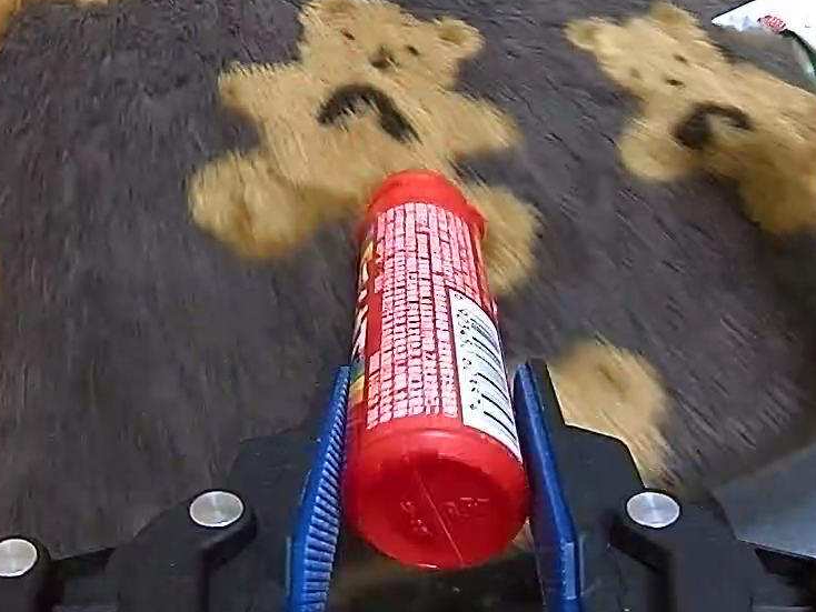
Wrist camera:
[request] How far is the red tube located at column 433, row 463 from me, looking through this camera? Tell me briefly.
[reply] It's roughly 3.6 inches from the lens.
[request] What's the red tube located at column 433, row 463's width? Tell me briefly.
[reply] I'd say 1.0 inches.
